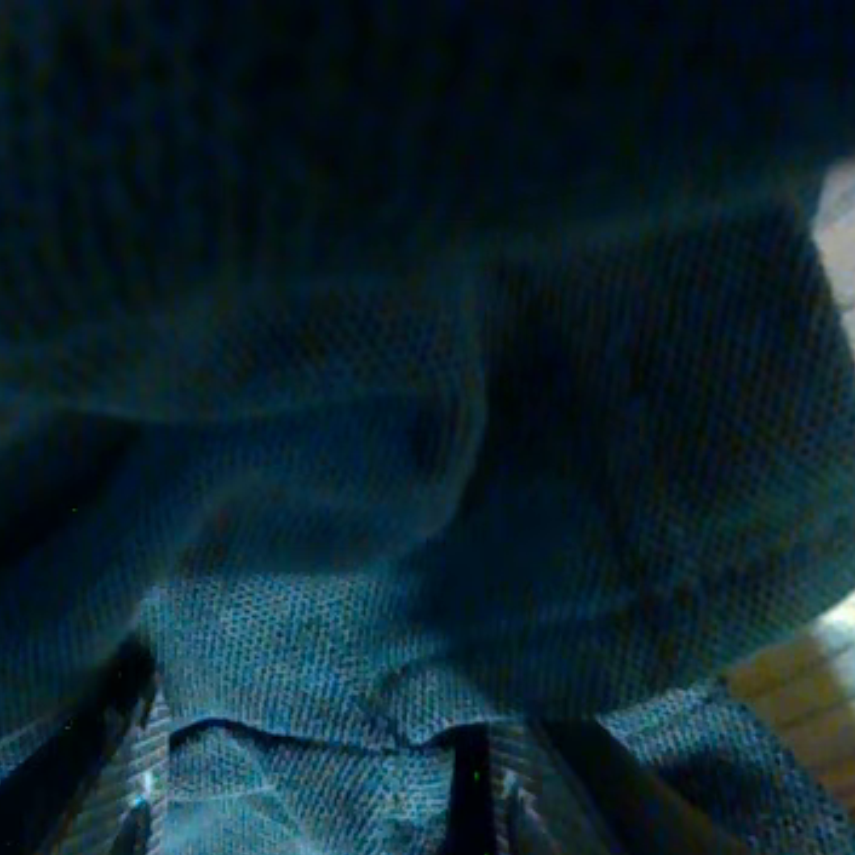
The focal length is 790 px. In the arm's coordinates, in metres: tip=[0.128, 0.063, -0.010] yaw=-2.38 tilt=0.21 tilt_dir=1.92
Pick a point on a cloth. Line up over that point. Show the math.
Cloth: at (245, 330)
Spot straight below the gripper: (320, 720)
Offset right in the image ≈ -0.006 m
Offset up in the image ≈ 0.053 m
Image right, in the arm's axes = (cos(yaw), sin(yaw)) = (cos(-2.38), sin(-2.38)) = (-0.724, -0.690)
Image up, in the arm's axes = (-sin(yaw), cos(yaw)) = (0.690, -0.724)
Move = offset right × image right + offset up × image up = -0.006 × (-0.724, -0.690) + 0.053 × (0.690, -0.724) = (0.041, -0.034) m
New position = tip + move = (0.128, 0.063) + (0.041, -0.034) = (0.169, 0.029) m
Distance to move = √(0.041² + (-0.034)²) = 0.053 m
Lined up before the move (within 0.02 m)? 0.053 ≥ 0.02, so no
